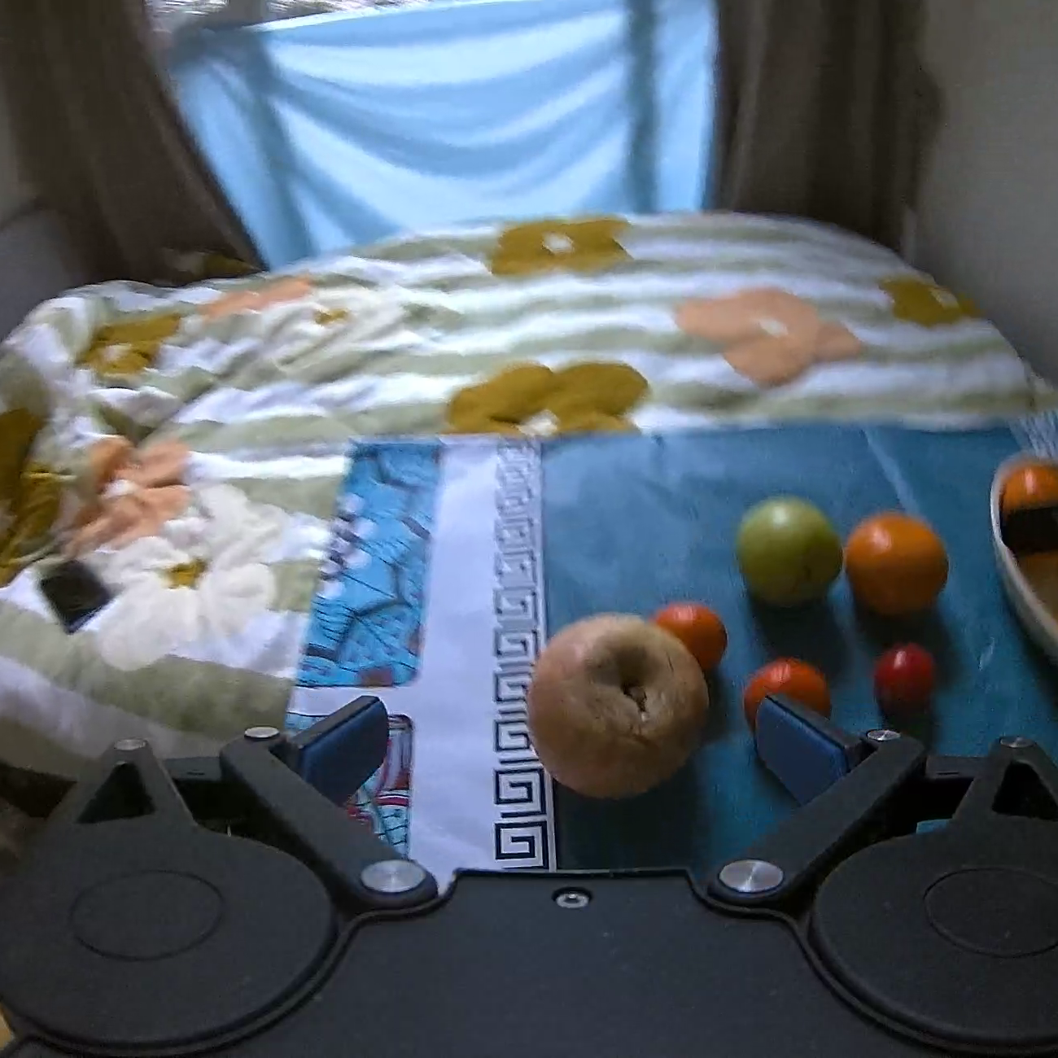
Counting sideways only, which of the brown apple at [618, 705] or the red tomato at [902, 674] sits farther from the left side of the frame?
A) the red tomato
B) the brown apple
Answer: A)
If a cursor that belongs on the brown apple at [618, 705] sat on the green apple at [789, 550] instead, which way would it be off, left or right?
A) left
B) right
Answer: B)
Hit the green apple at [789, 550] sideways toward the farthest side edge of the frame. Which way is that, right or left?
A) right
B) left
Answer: B)
